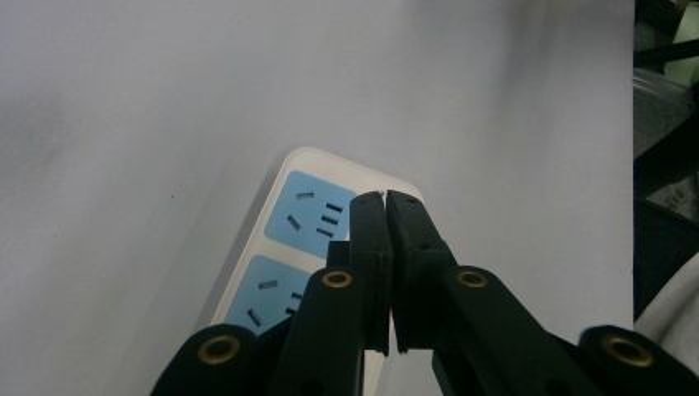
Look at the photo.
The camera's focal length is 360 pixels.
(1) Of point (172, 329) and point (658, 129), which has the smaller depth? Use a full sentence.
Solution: For point (172, 329) versus point (658, 129), closer to the camera is point (172, 329).
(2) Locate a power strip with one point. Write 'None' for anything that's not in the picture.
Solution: (309, 223)
